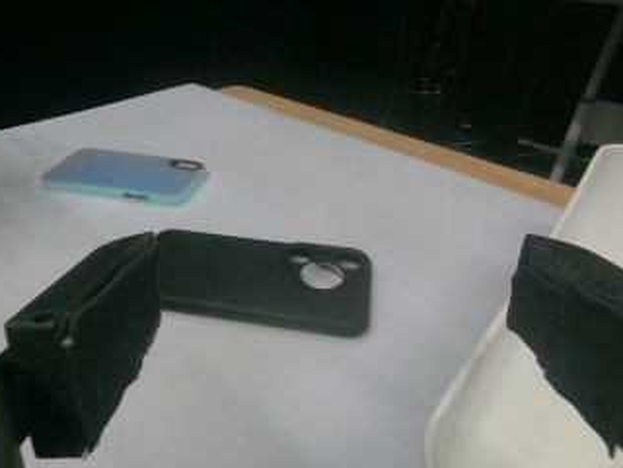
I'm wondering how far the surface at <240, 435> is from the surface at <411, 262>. 177 mm
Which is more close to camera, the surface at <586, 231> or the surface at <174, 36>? The surface at <586, 231>
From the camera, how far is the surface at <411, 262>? 319 mm
